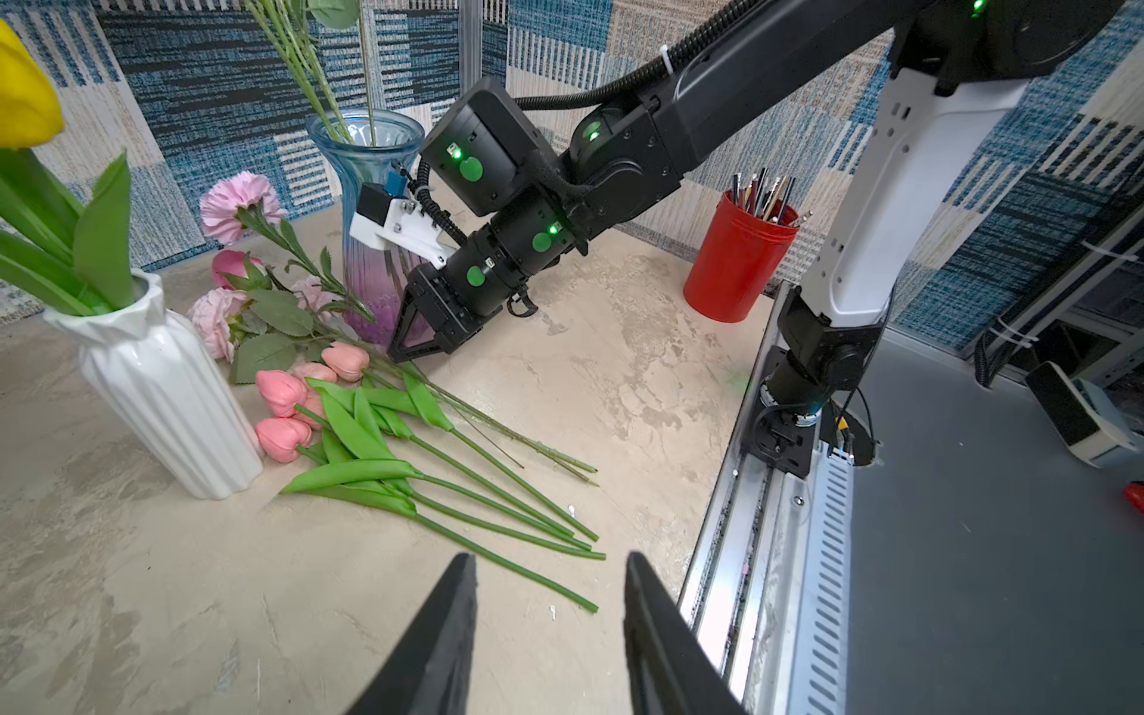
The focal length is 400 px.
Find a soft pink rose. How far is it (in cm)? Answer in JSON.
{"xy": [220, 304], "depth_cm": 40.1}
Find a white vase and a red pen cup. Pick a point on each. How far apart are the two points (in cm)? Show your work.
White vase: pixel (149, 366), depth ≈ 24.4 cm
Red pen cup: pixel (745, 244), depth ≈ 54.1 cm
Gap in the image plane ≈ 52.5 cm
Depth gap = 54.1 - 24.4 = 29.7 cm
Total distance = √(gap in the image plane² + depth gap²) = √(52.5² + 29.7²) = 60.3 cm
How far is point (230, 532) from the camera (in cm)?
32.2
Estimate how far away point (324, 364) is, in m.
0.44
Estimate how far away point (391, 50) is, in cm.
72.4
